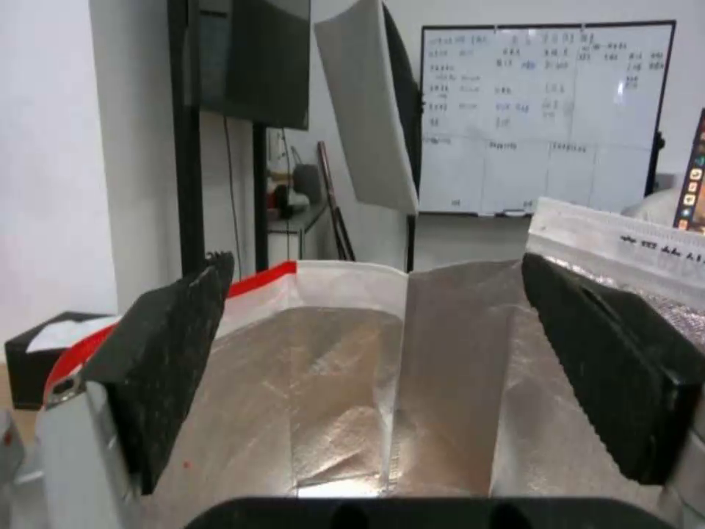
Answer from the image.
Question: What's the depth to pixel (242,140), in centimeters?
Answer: 124.2 centimeters

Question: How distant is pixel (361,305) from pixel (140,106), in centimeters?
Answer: 70.5 centimeters

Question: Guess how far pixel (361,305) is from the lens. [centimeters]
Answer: 29.6 centimeters

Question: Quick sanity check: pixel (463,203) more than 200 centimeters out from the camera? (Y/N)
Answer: Y

